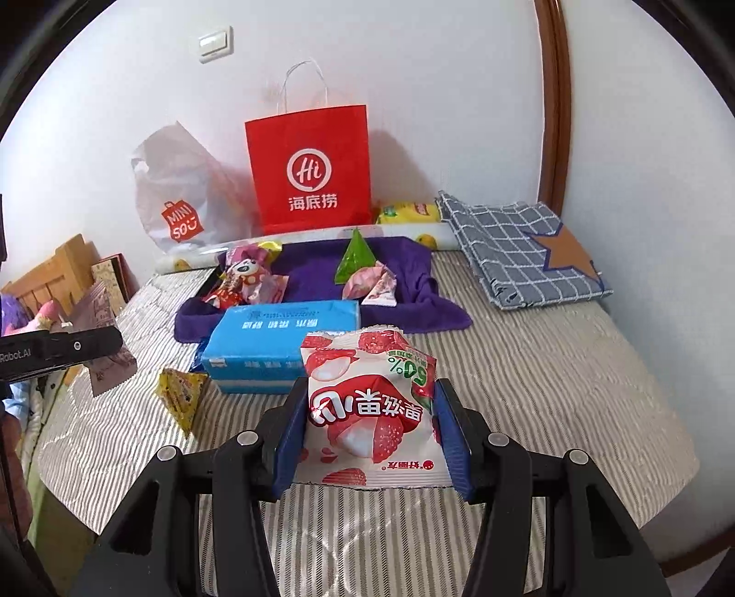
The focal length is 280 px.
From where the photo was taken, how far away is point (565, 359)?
0.287m

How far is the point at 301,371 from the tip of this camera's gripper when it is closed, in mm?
134

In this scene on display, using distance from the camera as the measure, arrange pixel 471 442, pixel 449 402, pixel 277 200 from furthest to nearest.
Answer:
pixel 277 200, pixel 449 402, pixel 471 442

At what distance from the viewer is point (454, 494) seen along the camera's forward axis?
7.24 inches

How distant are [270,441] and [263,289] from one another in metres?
0.312

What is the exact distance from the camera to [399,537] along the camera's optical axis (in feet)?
0.523

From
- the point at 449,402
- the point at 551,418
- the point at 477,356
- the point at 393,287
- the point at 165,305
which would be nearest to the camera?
the point at 449,402

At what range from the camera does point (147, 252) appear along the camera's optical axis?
0.638 meters

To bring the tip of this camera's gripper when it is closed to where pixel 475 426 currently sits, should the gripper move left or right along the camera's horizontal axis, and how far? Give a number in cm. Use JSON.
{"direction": "right", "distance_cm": 3.1}

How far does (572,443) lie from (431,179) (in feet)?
1.954

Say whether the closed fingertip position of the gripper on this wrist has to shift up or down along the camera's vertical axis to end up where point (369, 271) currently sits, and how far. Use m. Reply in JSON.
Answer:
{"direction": "up", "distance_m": 0.092}

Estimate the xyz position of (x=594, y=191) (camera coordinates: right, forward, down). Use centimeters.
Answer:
(48.5, 43.6, -26.7)

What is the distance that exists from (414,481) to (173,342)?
15.41 inches

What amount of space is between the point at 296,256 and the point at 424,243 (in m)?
0.229

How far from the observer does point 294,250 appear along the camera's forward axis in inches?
18.81

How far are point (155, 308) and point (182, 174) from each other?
0.838 feet

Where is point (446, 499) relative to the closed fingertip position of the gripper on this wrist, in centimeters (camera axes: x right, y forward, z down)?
(5.6, 5.2, 10.9)

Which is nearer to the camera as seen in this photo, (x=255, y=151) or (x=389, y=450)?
(x=389, y=450)

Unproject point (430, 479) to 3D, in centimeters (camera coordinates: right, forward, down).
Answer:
(2.0, 8.8, 6.0)

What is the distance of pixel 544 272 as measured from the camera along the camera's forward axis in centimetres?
40.0

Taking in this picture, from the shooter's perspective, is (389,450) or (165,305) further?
(165,305)

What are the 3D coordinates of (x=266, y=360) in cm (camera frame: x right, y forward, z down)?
(-9.5, 23.7, 4.2)

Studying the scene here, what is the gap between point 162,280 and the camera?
0.486m

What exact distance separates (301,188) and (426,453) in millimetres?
511

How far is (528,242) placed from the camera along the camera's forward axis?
466mm

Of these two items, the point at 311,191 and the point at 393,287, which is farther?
the point at 311,191

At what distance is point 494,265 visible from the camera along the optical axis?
1.272 ft
